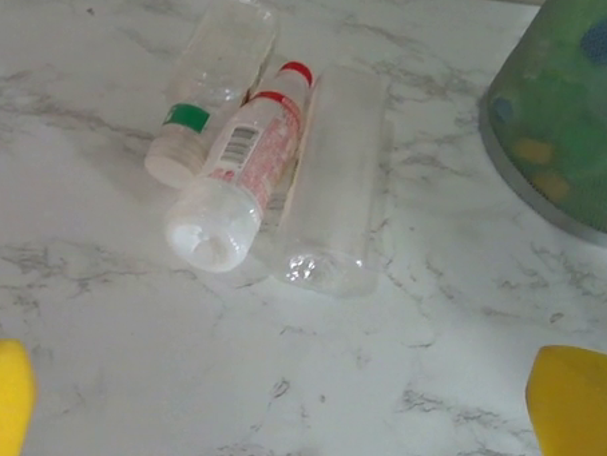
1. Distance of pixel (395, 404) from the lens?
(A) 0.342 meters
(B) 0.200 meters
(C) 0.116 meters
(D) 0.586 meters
A
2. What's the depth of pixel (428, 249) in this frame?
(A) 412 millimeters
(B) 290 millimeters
A
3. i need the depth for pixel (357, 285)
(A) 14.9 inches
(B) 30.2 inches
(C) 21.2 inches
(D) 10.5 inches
A
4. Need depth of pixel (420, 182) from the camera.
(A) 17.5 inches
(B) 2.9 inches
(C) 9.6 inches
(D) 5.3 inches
A
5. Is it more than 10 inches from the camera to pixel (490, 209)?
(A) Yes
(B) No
A
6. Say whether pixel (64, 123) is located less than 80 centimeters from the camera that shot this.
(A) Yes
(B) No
A
